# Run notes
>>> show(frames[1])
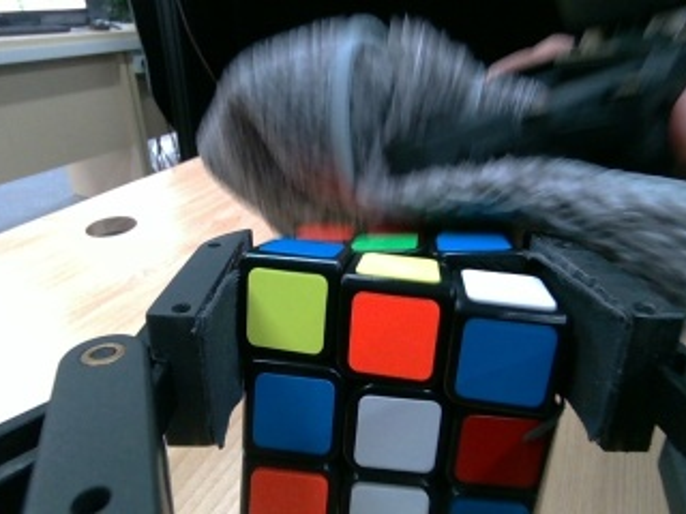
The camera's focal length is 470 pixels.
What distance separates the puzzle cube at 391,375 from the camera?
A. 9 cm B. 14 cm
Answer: A
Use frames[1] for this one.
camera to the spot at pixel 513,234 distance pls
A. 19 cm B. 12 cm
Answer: B
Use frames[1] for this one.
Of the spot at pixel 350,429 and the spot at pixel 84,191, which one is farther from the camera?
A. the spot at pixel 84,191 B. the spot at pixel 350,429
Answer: A
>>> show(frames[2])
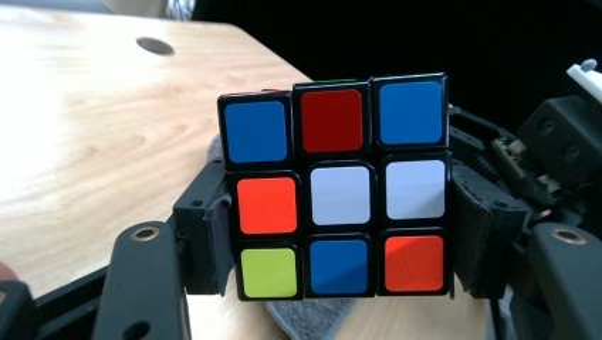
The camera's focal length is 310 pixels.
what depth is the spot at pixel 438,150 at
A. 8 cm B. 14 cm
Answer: A
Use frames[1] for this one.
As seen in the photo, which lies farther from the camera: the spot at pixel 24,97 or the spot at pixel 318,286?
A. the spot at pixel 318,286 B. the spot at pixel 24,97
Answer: B
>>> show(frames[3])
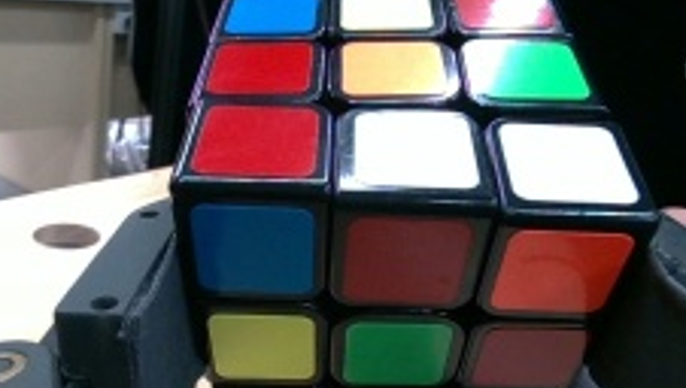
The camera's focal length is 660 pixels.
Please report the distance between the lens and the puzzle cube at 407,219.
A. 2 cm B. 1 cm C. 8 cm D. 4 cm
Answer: C
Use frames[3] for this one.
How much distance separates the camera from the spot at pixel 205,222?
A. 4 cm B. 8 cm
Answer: B
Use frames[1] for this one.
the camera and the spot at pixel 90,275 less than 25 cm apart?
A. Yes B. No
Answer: B
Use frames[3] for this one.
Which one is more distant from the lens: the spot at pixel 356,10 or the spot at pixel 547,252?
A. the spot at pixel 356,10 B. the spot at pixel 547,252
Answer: A
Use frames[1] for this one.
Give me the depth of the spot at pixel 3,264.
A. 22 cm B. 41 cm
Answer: B
